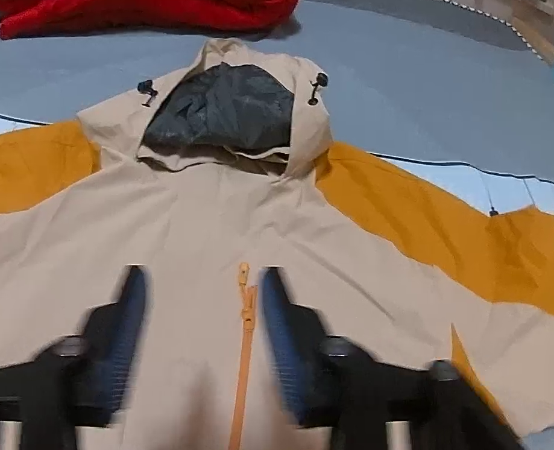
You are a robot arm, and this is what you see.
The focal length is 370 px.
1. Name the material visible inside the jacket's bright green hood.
The hood is beige, not green; its lining looks like dark grey fabric.
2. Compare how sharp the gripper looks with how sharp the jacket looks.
The gripper in the foreground is blurry, while the jacket behind it is much sharper.
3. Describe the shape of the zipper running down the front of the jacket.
It is a long, thin, nearly straight strip.
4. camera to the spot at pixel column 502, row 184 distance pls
43.6 cm
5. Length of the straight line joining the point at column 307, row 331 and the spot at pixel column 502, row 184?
46.2 cm
